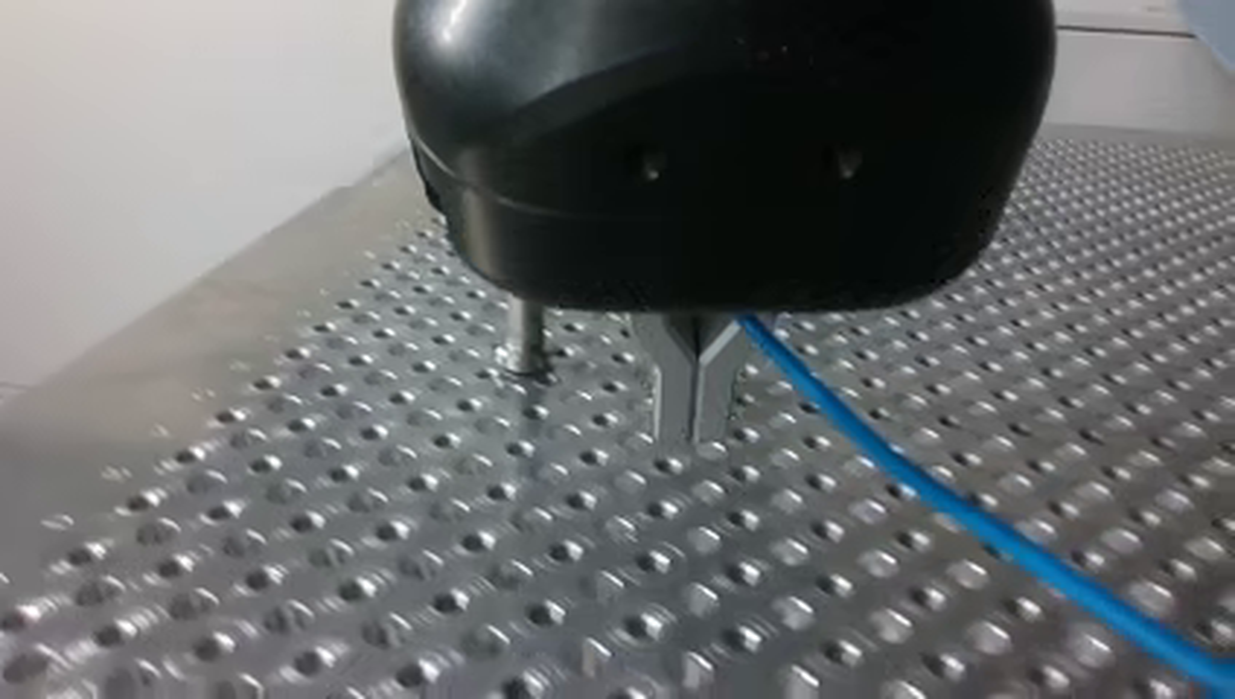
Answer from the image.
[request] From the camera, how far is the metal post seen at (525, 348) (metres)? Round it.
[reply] 0.27 m
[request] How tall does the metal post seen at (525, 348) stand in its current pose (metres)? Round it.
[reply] 0.02 m
